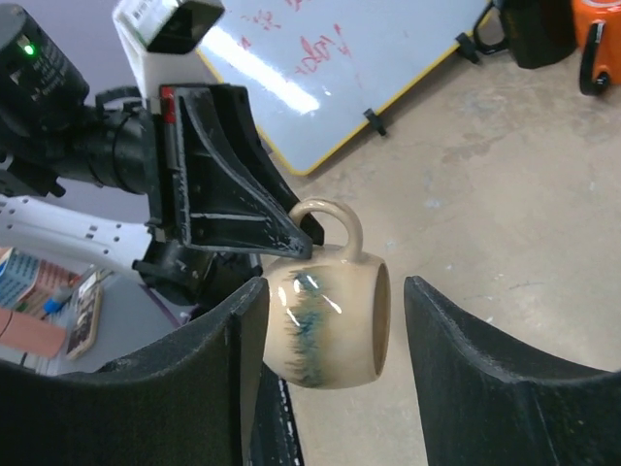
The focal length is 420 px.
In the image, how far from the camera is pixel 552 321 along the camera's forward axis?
0.335m

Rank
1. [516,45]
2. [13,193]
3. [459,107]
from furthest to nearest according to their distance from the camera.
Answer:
[459,107], [516,45], [13,193]

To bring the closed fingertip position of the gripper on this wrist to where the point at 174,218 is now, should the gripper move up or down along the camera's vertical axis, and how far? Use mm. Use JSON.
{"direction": "up", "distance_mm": 27}

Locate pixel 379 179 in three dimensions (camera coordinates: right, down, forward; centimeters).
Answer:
(9.2, -7.1, 55.3)

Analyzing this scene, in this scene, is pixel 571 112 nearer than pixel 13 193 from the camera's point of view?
No

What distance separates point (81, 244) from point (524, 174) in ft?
1.619

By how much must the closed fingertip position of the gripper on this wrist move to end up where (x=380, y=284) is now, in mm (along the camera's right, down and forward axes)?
(37, 16, 125)

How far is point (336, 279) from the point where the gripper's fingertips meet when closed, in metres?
0.114

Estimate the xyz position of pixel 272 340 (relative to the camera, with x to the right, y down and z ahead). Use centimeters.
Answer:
(-2.3, 6.7, 26.5)

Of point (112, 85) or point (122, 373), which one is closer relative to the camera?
point (122, 373)

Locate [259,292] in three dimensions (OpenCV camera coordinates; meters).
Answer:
(-0.015, 0.018, 0.130)

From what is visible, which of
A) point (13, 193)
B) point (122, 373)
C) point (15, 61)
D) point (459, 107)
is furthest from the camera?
point (459, 107)

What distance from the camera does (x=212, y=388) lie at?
84 mm

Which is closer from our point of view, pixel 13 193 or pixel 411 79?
pixel 13 193

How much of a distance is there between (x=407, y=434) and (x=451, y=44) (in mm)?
465

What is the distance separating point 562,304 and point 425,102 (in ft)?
1.104

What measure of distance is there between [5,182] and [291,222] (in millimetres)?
219

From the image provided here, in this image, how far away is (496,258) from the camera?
1.294 feet

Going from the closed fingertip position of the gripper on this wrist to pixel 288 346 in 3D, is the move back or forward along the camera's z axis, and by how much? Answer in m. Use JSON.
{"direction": "forward", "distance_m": 0.111}

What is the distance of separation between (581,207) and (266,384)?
1.256 ft

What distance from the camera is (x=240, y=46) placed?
61.6cm

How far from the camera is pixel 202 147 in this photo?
0.859 ft

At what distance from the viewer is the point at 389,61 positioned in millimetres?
561

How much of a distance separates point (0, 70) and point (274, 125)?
41.4 cm

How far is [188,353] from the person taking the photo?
0.264 feet

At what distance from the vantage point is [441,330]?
93 millimetres

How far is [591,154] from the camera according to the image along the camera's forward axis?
15.08 inches
